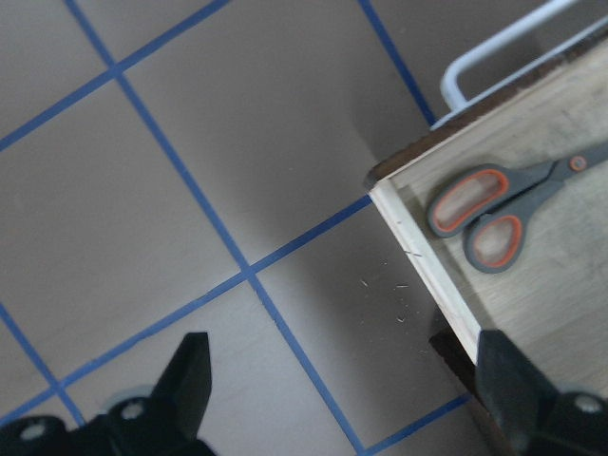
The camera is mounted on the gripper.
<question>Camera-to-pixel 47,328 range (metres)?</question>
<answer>~0.458 m</answer>
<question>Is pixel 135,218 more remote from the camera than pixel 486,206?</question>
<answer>yes</answer>
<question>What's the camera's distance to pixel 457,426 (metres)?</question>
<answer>~0.463 m</answer>
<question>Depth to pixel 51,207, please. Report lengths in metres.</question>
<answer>~0.455 m</answer>
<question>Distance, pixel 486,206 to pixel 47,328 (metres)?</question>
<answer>~0.445 m</answer>
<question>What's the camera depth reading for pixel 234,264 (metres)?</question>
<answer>~0.456 m</answer>
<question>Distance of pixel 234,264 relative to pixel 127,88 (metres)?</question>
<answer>~0.211 m</answer>
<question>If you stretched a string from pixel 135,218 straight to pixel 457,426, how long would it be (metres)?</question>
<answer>~0.401 m</answer>
